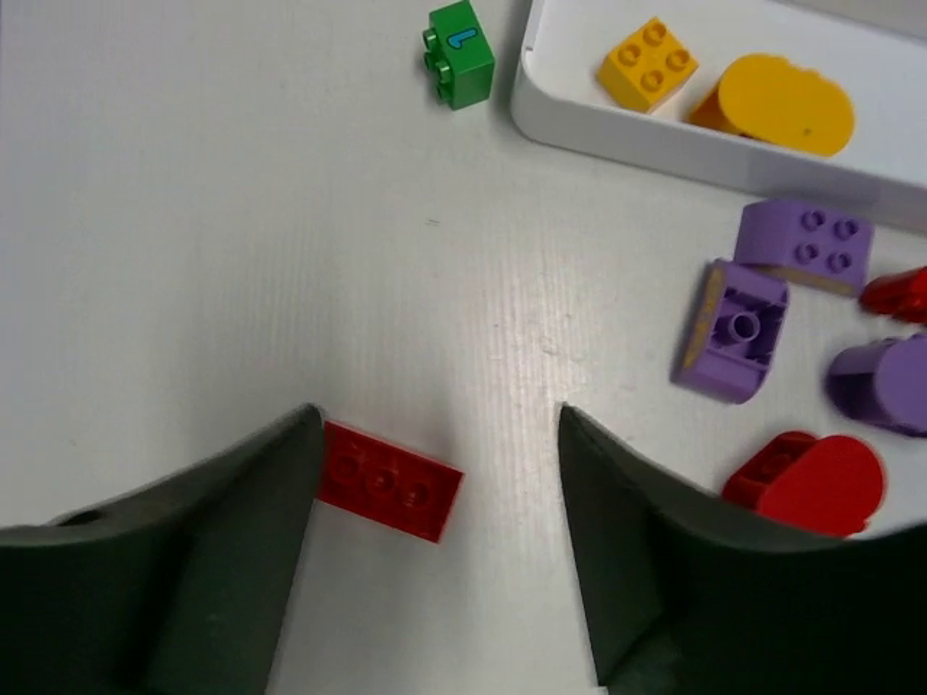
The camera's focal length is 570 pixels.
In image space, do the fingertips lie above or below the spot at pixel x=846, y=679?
above
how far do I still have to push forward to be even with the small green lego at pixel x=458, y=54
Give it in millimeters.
176mm
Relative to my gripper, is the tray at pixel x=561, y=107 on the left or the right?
right
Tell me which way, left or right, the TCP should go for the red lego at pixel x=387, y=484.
left
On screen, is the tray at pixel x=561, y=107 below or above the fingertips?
above
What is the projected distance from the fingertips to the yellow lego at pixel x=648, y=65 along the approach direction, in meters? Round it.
0.19m
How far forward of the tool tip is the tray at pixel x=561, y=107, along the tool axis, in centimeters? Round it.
15cm
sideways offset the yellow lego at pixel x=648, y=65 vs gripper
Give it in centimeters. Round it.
right 9cm
